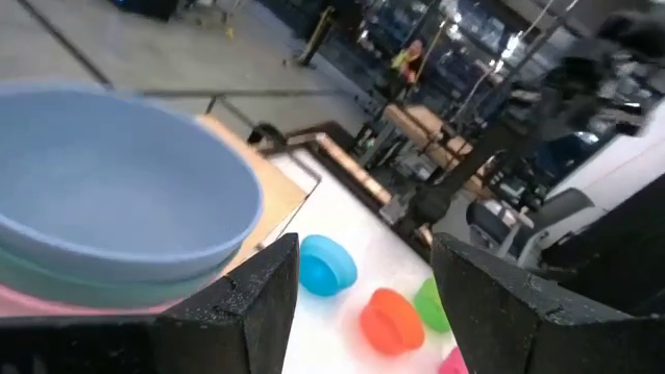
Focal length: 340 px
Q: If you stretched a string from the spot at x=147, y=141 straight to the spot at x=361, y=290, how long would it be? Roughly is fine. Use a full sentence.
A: Measured in 3D, the distance from the spot at x=147, y=141 to the spot at x=361, y=290 is 51 cm.
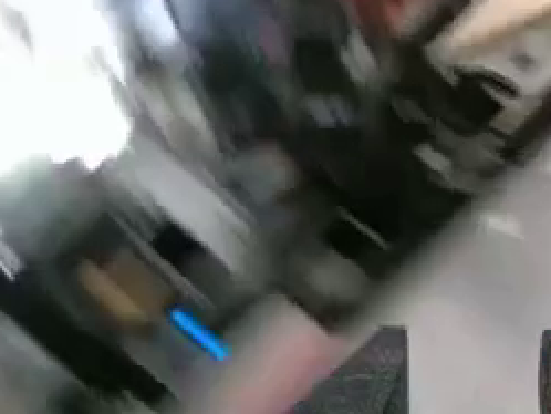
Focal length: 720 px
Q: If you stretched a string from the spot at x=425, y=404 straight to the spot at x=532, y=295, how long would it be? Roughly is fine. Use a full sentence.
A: Measured in 3D, the distance from the spot at x=425, y=404 to the spot at x=532, y=295 is 12 cm.
